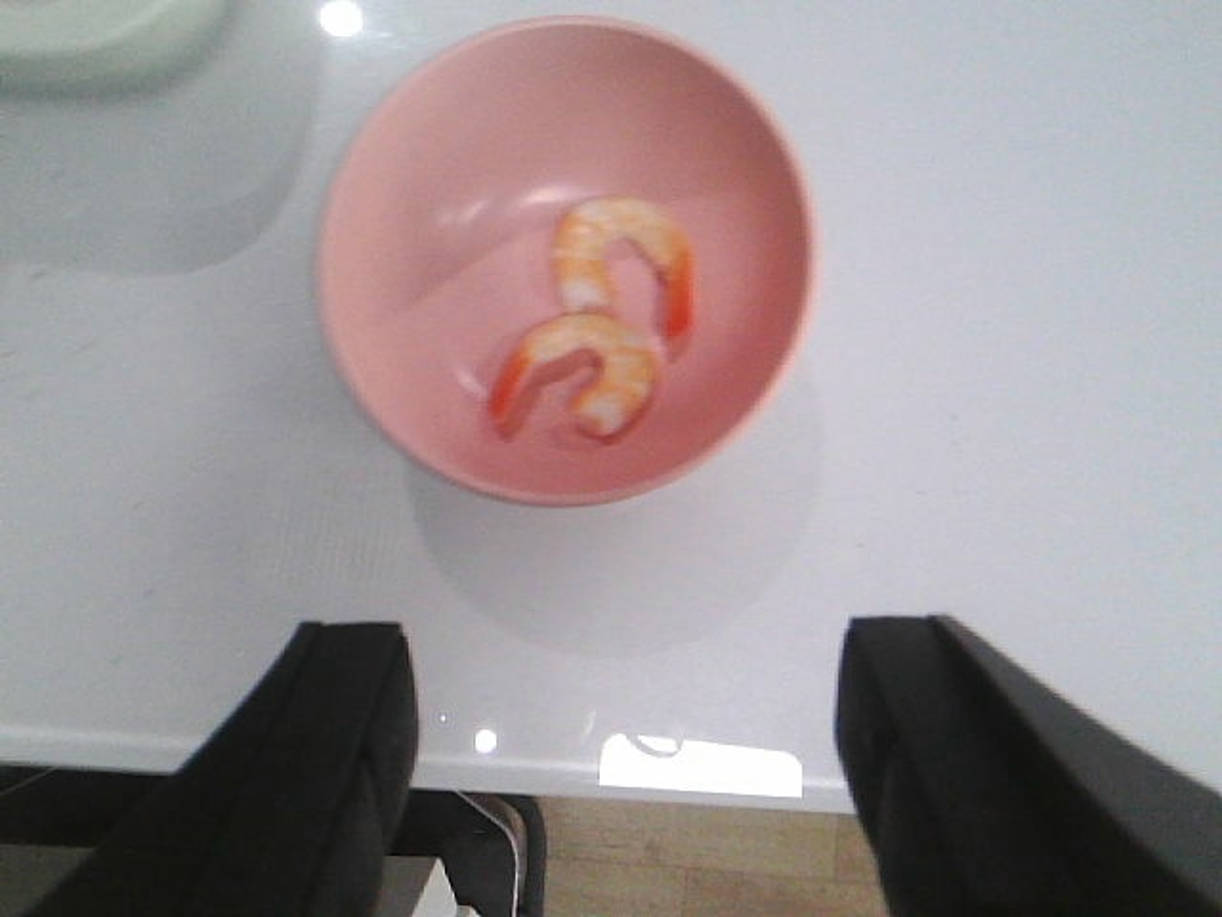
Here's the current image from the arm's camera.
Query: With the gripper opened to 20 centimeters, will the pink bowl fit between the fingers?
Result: Yes
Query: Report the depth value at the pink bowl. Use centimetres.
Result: 28.1 centimeters, roughly.
